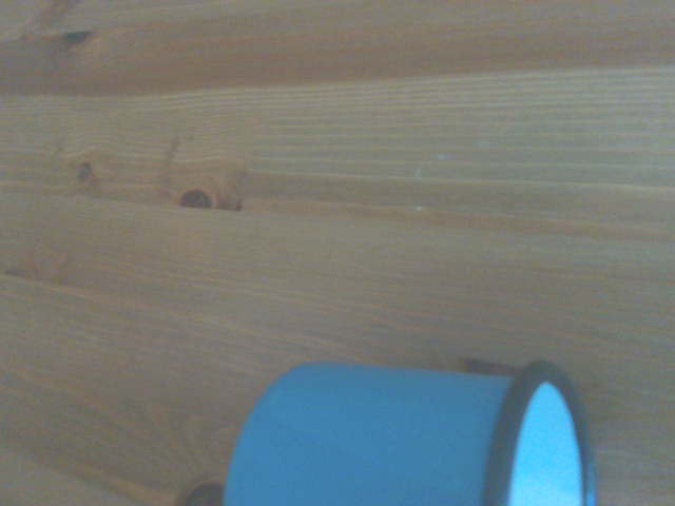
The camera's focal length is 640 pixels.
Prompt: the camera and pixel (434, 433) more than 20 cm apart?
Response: nope

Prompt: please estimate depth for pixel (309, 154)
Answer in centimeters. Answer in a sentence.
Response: Pixel (309, 154) has a depth from the camera of 27.1 cm.

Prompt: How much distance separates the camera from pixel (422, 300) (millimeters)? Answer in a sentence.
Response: From the lens, pixel (422, 300) is about 236 mm away.

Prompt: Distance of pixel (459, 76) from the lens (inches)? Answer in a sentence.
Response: Measured from the camera, pixel (459, 76) is 9.7 in away.

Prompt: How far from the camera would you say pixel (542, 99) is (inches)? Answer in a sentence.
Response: In camera coordinates, pixel (542, 99) has a depth of 9.0 in.

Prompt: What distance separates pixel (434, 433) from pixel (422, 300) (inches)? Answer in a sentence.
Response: In the real scene, pixel (434, 433) and pixel (422, 300) are separated by 3.4 in, point to point.

